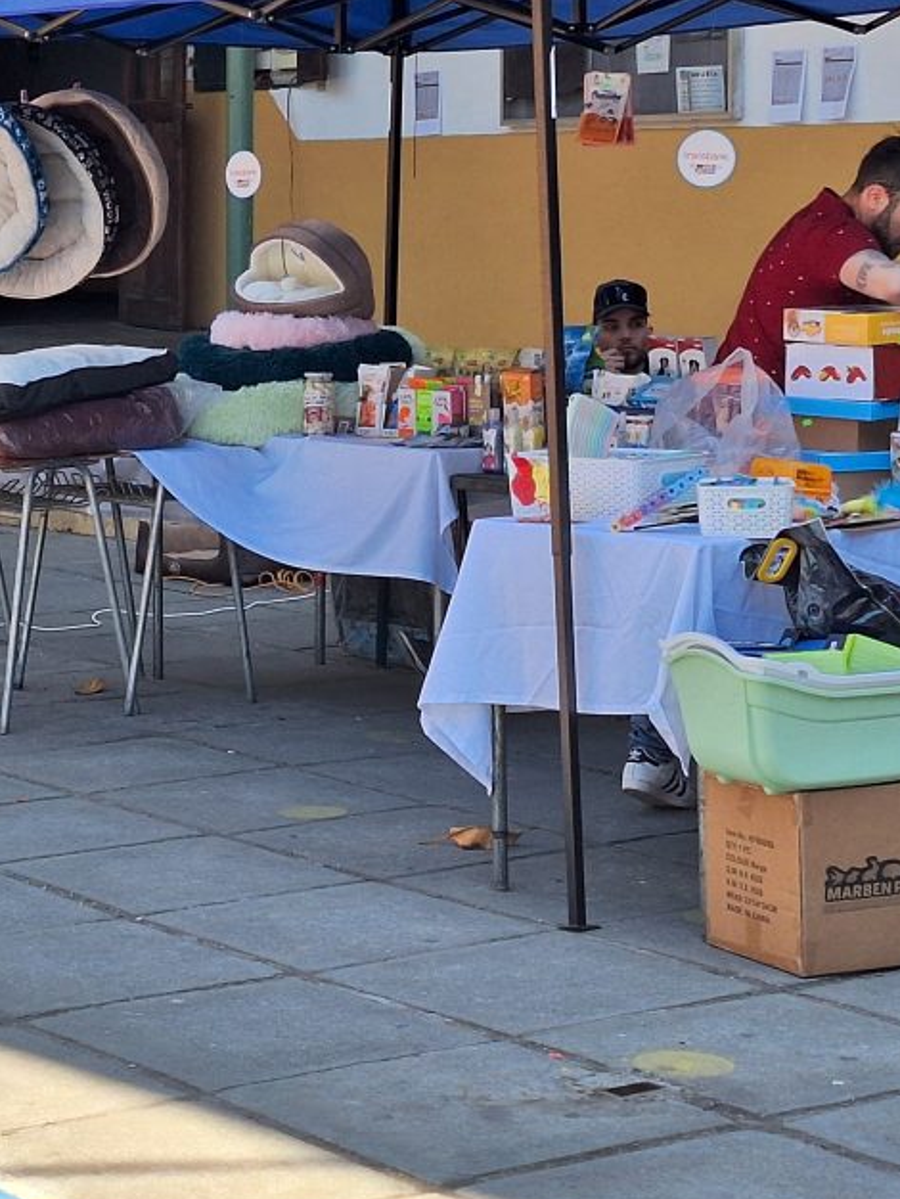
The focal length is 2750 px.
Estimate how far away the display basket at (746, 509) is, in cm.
623.8
